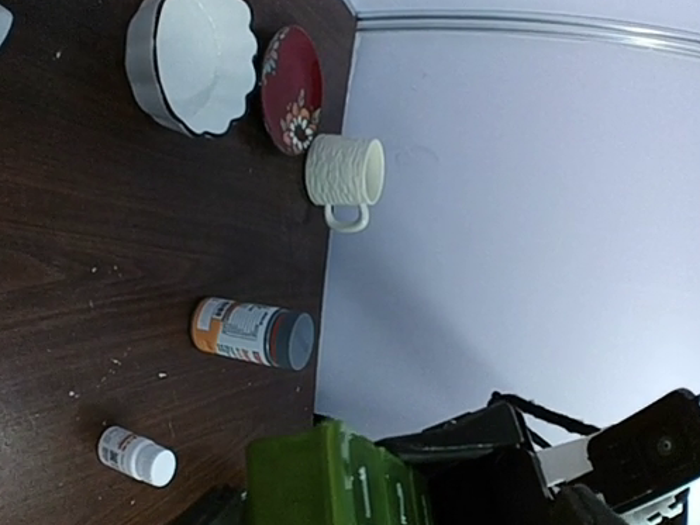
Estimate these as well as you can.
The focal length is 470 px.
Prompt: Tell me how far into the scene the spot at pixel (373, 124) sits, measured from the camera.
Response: roughly 79.1 centimetres

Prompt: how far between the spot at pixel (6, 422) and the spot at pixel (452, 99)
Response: roughly 74.3 centimetres

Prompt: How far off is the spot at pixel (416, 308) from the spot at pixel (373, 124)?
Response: roughly 32.1 centimetres

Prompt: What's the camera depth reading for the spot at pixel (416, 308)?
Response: roughly 75.4 centimetres

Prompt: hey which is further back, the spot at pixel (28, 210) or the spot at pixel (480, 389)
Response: the spot at pixel (480, 389)

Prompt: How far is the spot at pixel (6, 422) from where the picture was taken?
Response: roughly 23.9 centimetres

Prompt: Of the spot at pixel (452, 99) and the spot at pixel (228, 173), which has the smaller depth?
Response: the spot at pixel (228, 173)

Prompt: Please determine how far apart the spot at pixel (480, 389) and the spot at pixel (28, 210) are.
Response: roughly 66.1 centimetres

